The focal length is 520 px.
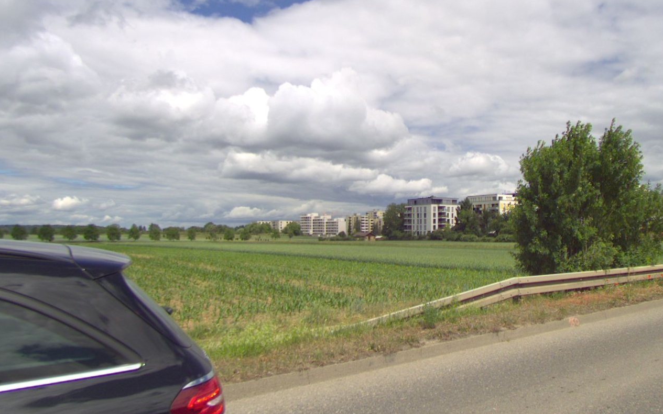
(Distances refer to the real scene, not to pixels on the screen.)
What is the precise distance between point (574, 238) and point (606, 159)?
5.48ft

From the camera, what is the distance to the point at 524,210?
10549mm

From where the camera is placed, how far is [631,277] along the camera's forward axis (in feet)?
35.2

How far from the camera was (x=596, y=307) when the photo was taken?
842 centimetres

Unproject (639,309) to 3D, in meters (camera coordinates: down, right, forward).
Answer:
(1.80, 5.65, 9.02)

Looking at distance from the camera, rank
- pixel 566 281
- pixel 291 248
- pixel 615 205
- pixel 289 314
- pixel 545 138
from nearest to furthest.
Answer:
1. pixel 566 281
2. pixel 615 205
3. pixel 545 138
4. pixel 289 314
5. pixel 291 248

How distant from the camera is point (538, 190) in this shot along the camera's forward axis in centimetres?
1036

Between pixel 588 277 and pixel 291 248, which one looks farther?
pixel 291 248

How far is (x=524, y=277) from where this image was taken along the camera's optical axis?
861 centimetres

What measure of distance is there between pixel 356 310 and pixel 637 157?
8469 mm

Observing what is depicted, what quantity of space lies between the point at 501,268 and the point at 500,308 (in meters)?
26.7

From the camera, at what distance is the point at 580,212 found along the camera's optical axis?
1047 cm

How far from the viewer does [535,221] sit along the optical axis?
33.3 feet

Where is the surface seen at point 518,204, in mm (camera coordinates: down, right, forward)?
(-38, 3932, 10651)

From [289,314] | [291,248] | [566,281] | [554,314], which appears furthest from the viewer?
[291,248]

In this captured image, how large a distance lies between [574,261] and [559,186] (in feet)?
5.16

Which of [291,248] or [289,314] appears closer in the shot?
[289,314]

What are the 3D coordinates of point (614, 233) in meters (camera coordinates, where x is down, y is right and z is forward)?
(0.53, 5.94, 10.43)

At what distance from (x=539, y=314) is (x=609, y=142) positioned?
472cm

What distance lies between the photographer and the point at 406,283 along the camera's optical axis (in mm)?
24090

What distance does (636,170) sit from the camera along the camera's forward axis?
10.6 metres

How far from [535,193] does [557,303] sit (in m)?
2.68
